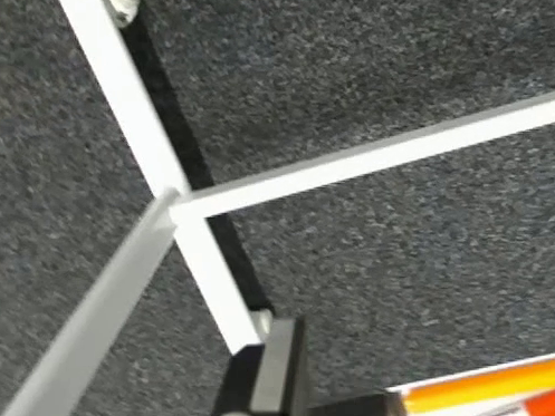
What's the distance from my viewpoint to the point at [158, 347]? Around 149.1 cm
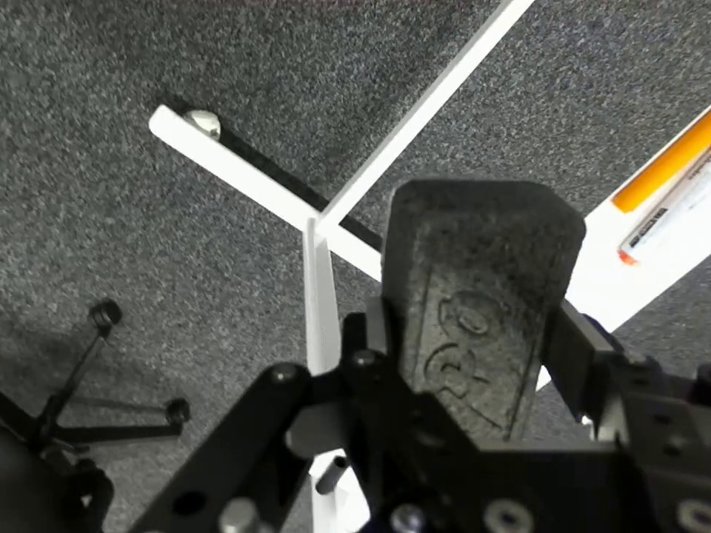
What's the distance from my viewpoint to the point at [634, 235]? Around 37.9 cm
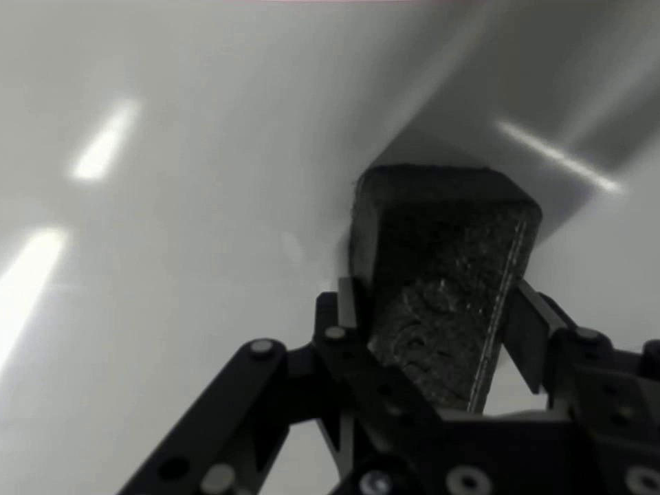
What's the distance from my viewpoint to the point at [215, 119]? Around 15.8 cm
